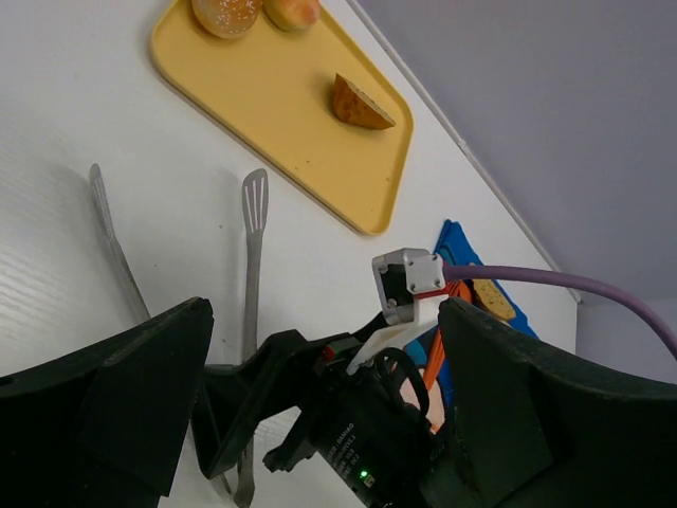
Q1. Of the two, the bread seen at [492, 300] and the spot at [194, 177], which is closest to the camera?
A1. The spot at [194, 177]

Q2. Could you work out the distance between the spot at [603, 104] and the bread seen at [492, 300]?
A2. Roughly 312 mm

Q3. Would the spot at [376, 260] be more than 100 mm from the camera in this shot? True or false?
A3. True

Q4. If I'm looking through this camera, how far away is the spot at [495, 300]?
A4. Roughly 584 mm

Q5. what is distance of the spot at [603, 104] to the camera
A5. Roughly 568 mm

